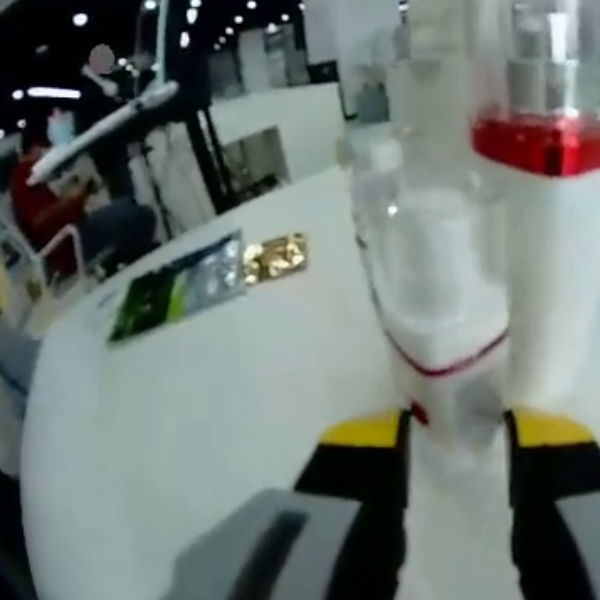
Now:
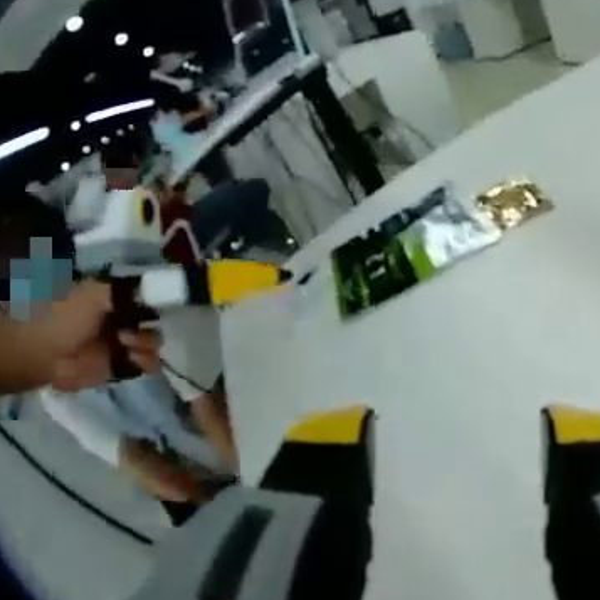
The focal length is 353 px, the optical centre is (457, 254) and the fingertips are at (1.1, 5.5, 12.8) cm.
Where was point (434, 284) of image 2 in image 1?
[181, 325]
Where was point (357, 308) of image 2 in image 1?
[119, 337]
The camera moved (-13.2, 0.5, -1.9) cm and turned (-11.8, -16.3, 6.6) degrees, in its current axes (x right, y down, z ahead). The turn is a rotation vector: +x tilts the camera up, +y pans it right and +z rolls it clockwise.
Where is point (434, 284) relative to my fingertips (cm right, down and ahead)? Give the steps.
In image 1: (181, 325)
Lens distortion: too large to triangulate
Depth ≈ 29.4 cm
Right of the camera = (x - centre x) * depth / focal length = (434 - 457) * 29.4 / 353 = -1.9 cm
Down from the camera = (y - centre y) * depth / focal length = (284 - 254) * 29.4 / 353 = 2.5 cm
From the fingertips = (right, down, depth) - fingertips = (-1.9, 2.5, 29.4) - (1.1, 5.5, 12.8) = (-3.0, -3.0, 16.6) cm
Is that point where the fingertips would close? no
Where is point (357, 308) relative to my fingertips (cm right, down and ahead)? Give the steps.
In image 1: (119, 337)
Lens distortion: too large to triangulate
Depth ≈ 30.3 cm
Right of the camera ≈ -8.9 cm
Down from the camera ≈ 4.8 cm
From the fingertips = (right, down, depth) - fingertips = (-8.9, 4.8, 30.3) - (1.1, 5.5, 12.8) = (-10.0, -0.7, 17.5) cm
Is that point where the fingertips would close? no
